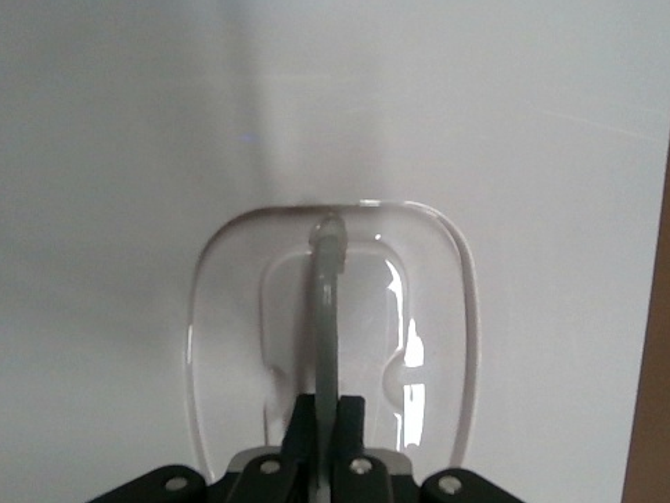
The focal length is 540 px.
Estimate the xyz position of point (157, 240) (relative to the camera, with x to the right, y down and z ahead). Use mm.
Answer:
(-62, -4, 191)

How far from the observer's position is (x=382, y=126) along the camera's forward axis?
7.42 inches

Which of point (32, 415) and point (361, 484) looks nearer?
point (361, 484)

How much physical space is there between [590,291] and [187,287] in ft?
0.510

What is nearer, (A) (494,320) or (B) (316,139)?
(B) (316,139)

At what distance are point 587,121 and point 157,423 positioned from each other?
0.630 feet

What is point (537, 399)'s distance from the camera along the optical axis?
216 millimetres

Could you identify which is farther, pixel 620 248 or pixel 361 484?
pixel 620 248

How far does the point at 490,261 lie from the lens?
0.203m

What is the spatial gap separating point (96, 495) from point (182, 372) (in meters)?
0.055

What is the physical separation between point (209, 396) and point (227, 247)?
2.19 inches

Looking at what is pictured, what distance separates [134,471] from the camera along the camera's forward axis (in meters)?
0.199

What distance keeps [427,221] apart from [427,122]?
36 mm

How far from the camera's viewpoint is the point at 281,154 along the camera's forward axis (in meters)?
0.186

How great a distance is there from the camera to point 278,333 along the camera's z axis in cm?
19.4

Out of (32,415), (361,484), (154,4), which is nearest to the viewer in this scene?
(361,484)

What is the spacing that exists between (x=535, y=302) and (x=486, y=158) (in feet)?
0.200

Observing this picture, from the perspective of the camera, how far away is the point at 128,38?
17.4cm

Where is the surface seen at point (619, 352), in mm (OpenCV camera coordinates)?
(119, 42, 216)

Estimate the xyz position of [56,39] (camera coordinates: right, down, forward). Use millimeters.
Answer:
(-86, -66, 170)

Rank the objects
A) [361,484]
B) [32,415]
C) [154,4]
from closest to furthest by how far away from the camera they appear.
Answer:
[361,484], [154,4], [32,415]

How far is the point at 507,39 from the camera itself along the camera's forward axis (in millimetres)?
182

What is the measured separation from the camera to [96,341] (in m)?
0.195
